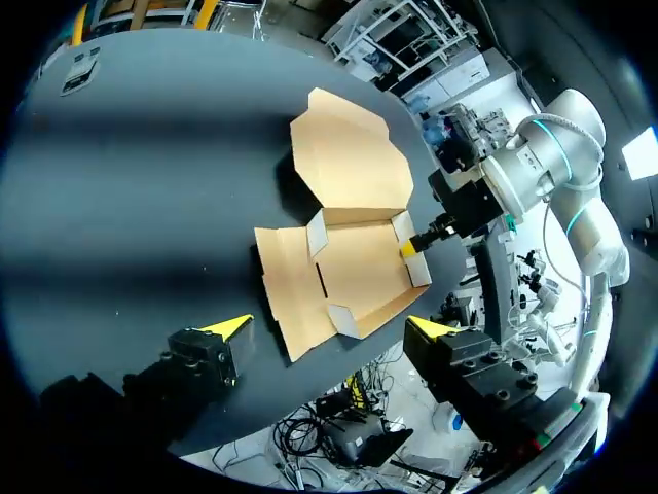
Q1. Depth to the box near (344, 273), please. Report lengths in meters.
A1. 0.286 m.

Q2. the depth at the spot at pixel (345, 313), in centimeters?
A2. 23.7 cm.

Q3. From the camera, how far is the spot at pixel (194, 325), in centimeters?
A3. 16.0 cm.

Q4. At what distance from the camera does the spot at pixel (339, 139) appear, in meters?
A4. 0.269 m.

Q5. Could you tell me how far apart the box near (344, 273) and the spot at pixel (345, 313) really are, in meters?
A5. 0.063 m.

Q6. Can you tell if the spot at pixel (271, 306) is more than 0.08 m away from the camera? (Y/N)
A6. Y.

